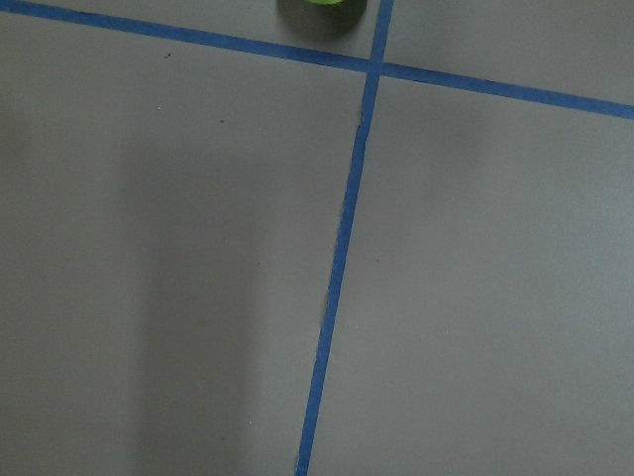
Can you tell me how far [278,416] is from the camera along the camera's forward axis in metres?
0.371

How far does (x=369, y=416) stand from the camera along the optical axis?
37.0 centimetres

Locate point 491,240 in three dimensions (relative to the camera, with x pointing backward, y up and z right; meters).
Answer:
(-0.360, -0.003, 0.136)

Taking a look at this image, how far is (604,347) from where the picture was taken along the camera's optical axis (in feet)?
1.196

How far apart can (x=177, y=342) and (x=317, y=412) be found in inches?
4.96

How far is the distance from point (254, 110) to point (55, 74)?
0.157 metres

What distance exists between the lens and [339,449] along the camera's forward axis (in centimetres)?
37.2

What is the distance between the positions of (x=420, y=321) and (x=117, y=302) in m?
0.243

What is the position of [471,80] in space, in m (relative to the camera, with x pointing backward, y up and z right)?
(-0.352, 0.120, 0.117)

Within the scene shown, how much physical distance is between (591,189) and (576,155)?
30 mm

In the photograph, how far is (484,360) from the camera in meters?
0.366

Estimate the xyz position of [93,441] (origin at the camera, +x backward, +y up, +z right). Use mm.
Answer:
(-375, -168, -184)

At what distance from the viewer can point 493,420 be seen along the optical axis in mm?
369

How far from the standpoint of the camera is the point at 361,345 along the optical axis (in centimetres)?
36.7

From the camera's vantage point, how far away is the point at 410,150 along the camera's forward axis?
356 mm

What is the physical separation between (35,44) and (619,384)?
535 millimetres

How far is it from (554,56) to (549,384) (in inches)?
10.13

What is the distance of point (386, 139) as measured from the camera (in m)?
0.356
